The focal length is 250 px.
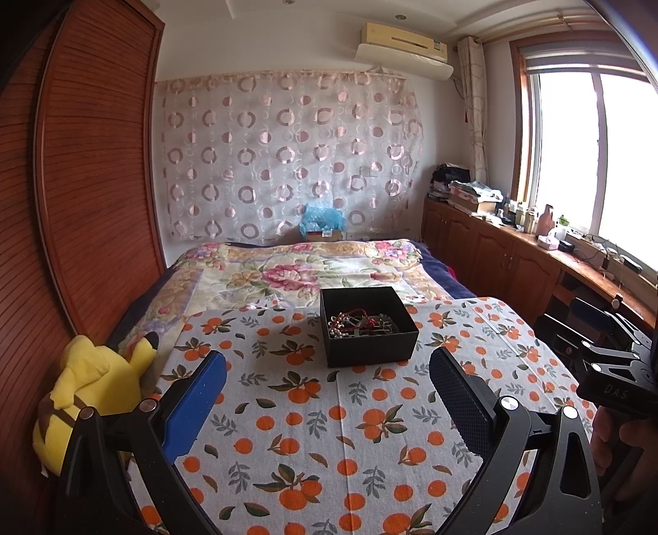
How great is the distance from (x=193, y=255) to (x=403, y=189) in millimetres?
1784

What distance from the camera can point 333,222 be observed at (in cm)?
209.8

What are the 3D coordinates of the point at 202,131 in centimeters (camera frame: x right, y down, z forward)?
(-102.5, -120.9, 161.6)

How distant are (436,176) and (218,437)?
2.416 metres

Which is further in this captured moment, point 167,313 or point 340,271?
point 340,271

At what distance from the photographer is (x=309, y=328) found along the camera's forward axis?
0.417 metres

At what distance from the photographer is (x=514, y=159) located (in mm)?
1444

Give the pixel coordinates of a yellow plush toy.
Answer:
[95,387]

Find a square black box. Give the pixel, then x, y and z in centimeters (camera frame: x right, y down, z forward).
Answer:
[370, 348], at (5.7, 9.2, 32.9)

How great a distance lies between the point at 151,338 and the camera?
595mm

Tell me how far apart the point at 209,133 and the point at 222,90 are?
39.0 centimetres

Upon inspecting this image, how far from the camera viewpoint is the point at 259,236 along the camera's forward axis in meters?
2.133

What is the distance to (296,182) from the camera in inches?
78.48

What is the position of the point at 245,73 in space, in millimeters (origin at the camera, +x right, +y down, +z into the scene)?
(-673, -1676, 1456)

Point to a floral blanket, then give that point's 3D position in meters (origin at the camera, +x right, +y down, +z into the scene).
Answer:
[296, 272], at (-0.156, -0.039, 1.244)

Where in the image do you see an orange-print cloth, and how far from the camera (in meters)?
(313, 428), 0.256 meters

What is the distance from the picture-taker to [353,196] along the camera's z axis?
2.115m

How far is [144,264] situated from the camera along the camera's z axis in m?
0.966

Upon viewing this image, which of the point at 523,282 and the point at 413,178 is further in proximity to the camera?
the point at 413,178

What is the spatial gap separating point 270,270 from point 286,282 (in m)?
0.166

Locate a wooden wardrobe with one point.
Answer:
(82, 173)

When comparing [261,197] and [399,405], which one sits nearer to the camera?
[399,405]
